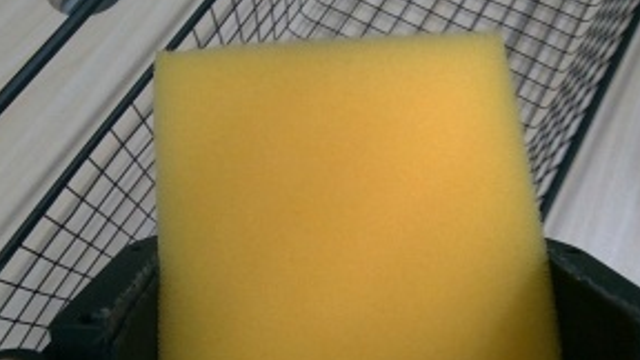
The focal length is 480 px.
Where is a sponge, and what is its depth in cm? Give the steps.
Position in the image: (350, 265)
Endpoints: (160, 272), (545, 265)
Size in pixels = √((545 − 160)² + (272 − 265)²) = 385 px
True size ≈ 6.6 cm
Depth = focal length × true size ÷ size in pixels = 480 × 6.6 ÷ 385 = 8.2 cm
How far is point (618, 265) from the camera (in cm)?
23.4
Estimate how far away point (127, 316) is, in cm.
7.1
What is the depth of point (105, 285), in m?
0.075
